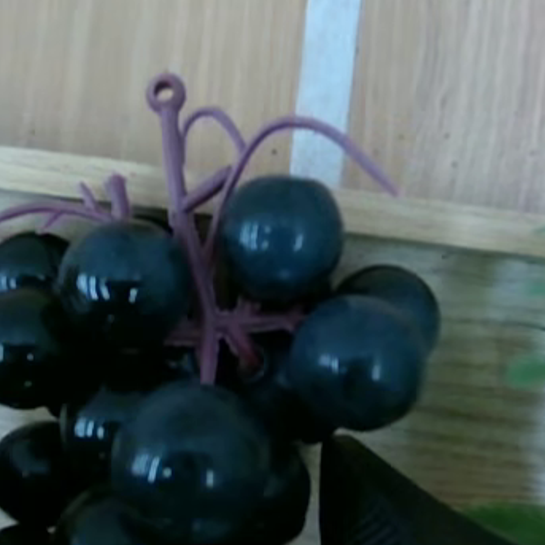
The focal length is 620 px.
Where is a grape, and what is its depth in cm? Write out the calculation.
Pixel: (183, 386)
Opposite edges: (133, 408), (254, 511)
Span in the image = √((254 − 133)² + (511 − 408)²) = 159 px
Physical span ≈ 2.1 cm
Depth = focal length × physical span ÷ span in the image = 620 × 2.1 ÷ 159 = 8.2 cm
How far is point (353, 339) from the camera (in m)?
0.092
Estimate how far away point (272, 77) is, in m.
0.141
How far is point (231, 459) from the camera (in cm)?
7.7
